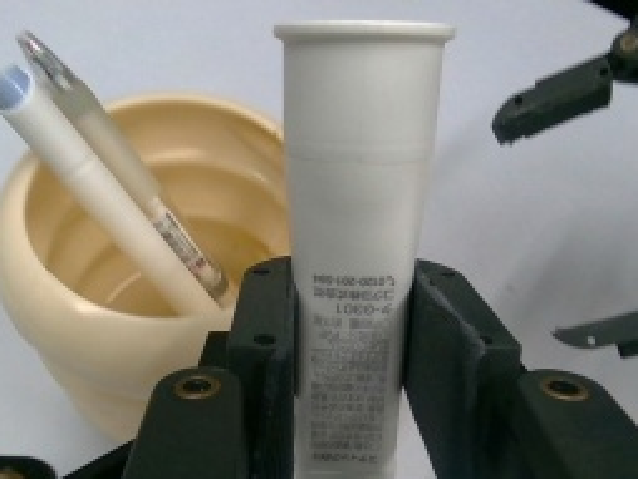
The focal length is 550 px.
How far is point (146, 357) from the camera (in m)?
0.132
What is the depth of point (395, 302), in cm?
9.4
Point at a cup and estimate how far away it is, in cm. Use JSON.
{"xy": [101, 329], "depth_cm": 13.2}
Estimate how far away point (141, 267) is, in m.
0.164
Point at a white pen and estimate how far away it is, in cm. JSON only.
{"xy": [28, 109], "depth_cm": 13.5}
